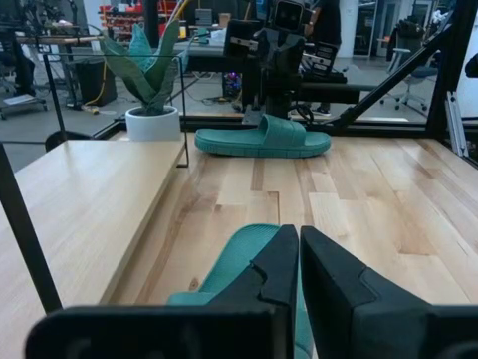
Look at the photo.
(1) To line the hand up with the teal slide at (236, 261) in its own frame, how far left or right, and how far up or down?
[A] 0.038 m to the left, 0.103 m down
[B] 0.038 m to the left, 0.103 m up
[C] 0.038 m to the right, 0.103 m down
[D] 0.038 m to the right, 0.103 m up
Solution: [A] 0.038 m to the left, 0.103 m down
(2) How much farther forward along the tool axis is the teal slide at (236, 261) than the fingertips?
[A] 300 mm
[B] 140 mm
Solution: [B] 140 mm
